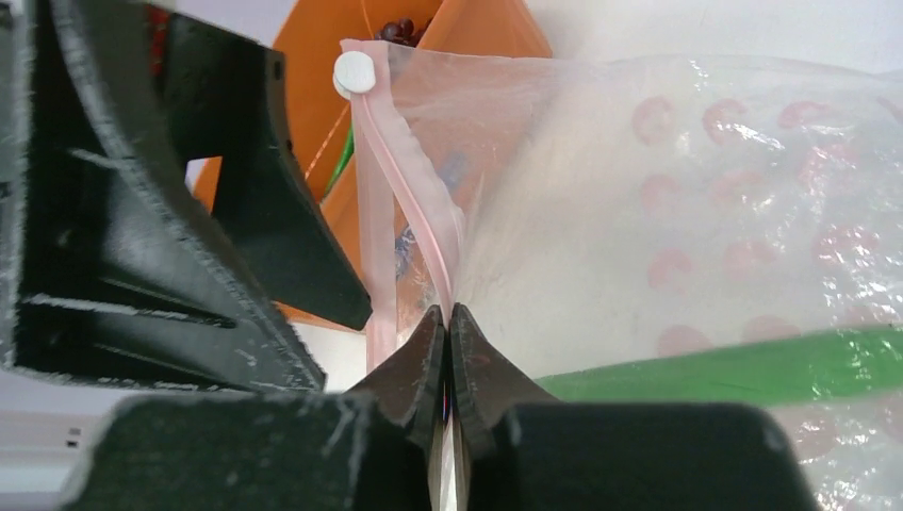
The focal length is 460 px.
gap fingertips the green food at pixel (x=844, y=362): 233 mm
